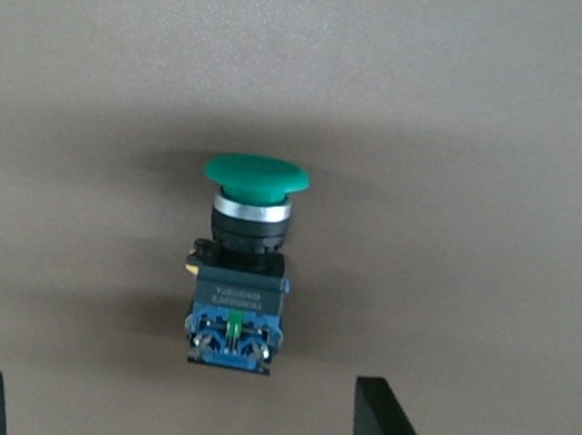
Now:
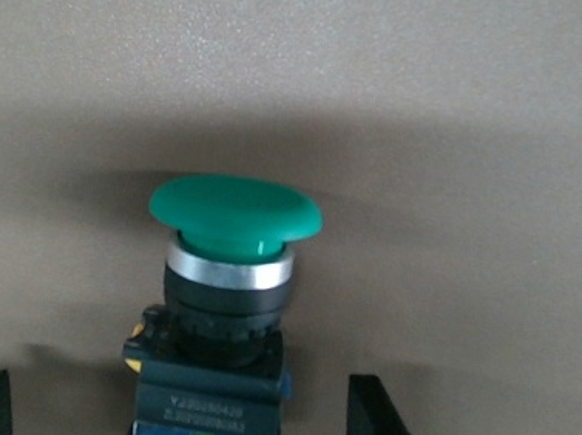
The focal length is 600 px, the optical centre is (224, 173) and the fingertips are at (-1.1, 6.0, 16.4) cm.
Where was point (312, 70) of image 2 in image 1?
[305, 88]
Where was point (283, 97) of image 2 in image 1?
[287, 105]
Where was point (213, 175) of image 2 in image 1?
[239, 153]
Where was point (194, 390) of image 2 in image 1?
[231, 284]
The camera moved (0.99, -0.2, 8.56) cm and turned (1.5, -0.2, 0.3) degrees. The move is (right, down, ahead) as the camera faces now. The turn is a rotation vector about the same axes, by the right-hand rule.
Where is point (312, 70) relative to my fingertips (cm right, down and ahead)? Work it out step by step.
Match in image 1: (305, 88)
Lens distortion: small
Corrected for the turn = (305, 88) rotated by (-1.5, 0.2, -0.3) degrees = (306, 104)
Disparity in y = 104 - 70 = 34 px
Pixels from centre = 104 - 173 = -69 px
Depth = (focal length * move down - pixels from centre * move ahead) / disparity = (600 * (-0.2) - (-69) * 8.56) / 34 = (-120 - (-590.64)) / 34 = 470.64 / 34 = 13.8 cm
Right of the camera = (x - centre x) * depth / focal length = (312 - 224) * 13.8 / 600 = 2.0 cm
Down from the camera = (y - centre y) * depth / focal length = (70 - 173) * 13.8 / 600 = -2.4 cm
From the fingertips = (right, down, depth) - fingertips = (2.0, -2.4, 13.8) - (-1.1, 6.0, 16.4) = (3.1, -8.4, -2.6) cm
Between the fingers? no
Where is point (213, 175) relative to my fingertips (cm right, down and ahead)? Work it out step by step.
Match in image 1: (239, 153)
Lens distortion: small
Corrected for the turn = (239, 153) rotated by (-1.5, 0.2, -0.3) degrees = (241, 169)
Disparity in x = 241 - 213 = 28 px
Pixels from centre = 241 - 224 = 17 px
Depth = (focal length * move right - pixels from centre * move ahead) / disparity = (600 * 0.99 - 17 * 8.56) / 28 = (594 - 145.52) / 28 = 448.48 / 28 = 16.0 cm
Right of the camera = (x - centre x) * depth / focal length = (213 - 224) * 16.0 / 600 = -0.3 cm
Down from the camera = (y - centre y) * depth / focal length = (175 - 173) * 16.0 / 600 = 0.1 cm
From the fingertips = (right, down, depth) - fingertips = (-0.3, 0.1, 16.0) - (-1.1, 6.0, 16.4) = (0.8, -5.9, -0.4) cm
Between the fingers? no
